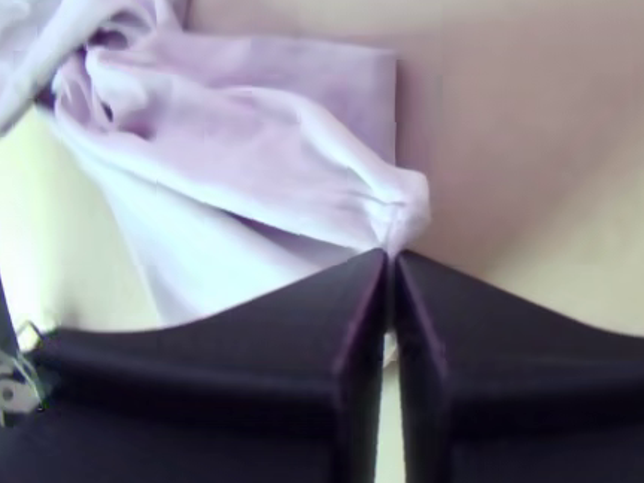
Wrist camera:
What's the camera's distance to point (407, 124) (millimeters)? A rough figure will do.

201 mm

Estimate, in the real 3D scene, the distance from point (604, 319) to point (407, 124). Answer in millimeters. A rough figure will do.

111 mm

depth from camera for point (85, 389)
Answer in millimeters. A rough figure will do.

44 mm

